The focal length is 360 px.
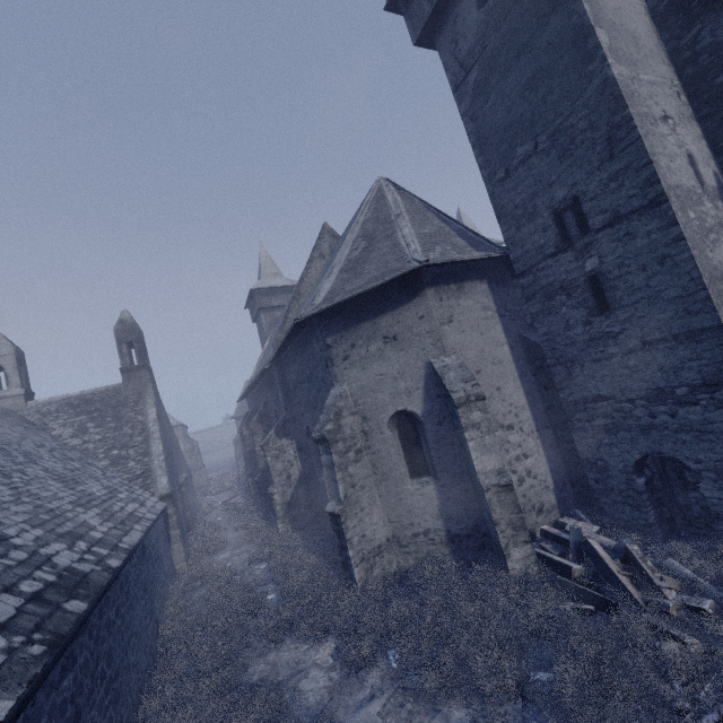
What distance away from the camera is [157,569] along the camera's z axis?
10742mm

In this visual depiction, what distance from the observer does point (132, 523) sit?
31.5 feet

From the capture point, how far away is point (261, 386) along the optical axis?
65.5 ft

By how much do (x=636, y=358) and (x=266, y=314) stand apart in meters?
26.0

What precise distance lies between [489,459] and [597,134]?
22.0ft

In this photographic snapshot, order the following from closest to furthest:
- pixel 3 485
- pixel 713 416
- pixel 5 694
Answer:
pixel 5 694, pixel 713 416, pixel 3 485

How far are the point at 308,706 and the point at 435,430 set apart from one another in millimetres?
5703

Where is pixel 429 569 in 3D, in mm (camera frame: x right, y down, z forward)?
(1570, 4788, 8305)

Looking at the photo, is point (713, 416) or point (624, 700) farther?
point (713, 416)

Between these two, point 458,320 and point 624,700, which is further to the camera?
point 458,320

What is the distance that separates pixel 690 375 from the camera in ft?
21.1

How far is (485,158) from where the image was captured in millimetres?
9344

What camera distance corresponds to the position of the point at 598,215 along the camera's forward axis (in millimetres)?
7230

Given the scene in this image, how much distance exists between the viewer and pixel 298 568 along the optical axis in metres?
10.6

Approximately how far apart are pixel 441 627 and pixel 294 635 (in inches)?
136

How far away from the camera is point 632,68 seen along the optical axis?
6.83 m

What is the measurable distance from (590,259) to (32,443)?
18155mm

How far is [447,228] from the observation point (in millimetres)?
10625

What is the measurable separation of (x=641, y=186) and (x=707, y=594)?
22.2ft

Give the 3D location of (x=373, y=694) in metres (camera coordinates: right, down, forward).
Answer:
(0.19, 5.29, 5.75)

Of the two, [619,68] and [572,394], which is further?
[572,394]

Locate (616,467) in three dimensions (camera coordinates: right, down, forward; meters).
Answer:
(5.62, 2.33, 7.97)

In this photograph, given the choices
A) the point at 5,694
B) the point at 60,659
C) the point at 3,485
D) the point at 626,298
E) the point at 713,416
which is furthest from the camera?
the point at 3,485
